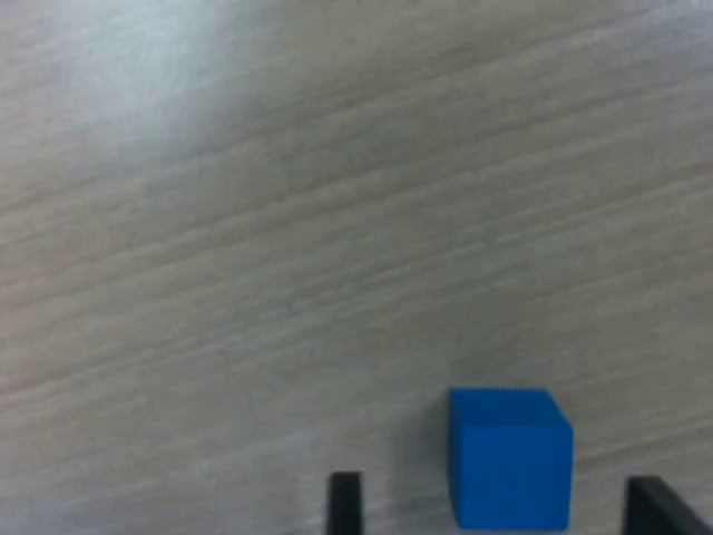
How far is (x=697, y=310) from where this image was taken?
173mm

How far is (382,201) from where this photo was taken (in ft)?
0.563

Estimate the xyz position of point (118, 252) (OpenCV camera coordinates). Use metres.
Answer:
(-0.061, -0.004, 0.176)

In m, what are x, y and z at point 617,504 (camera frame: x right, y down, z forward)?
(0.069, 0.062, 0.182)

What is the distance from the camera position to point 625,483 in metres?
0.181

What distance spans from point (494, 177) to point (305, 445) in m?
0.086

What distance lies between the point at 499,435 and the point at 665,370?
0.175ft

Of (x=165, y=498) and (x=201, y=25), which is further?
(x=165, y=498)

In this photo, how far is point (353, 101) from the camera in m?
0.168

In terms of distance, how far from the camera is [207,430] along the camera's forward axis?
0.183m

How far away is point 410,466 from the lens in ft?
0.599

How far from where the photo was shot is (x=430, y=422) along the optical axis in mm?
180

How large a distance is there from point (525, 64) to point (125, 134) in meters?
0.100

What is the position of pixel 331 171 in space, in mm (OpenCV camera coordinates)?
(-6, -25, 171)

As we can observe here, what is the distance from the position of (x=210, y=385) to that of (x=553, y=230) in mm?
97

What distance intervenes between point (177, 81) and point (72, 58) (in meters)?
0.026

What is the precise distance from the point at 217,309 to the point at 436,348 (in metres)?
0.058

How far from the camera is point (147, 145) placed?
0.171 meters

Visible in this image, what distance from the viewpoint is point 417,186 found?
171 mm
